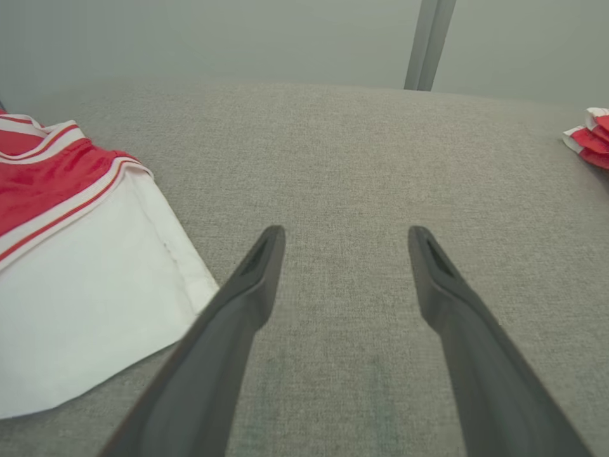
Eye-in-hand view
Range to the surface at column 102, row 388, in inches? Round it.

It's about 6 inches away.

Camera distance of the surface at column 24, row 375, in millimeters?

Roughly 139 millimeters from the viewpoint.

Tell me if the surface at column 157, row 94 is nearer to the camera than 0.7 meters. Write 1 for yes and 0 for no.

1

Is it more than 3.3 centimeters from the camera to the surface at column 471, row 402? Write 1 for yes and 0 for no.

1

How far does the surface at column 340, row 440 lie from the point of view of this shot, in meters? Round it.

0.13 meters from the camera.

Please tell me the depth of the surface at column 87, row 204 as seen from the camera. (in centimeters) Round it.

Close to 20 centimeters.

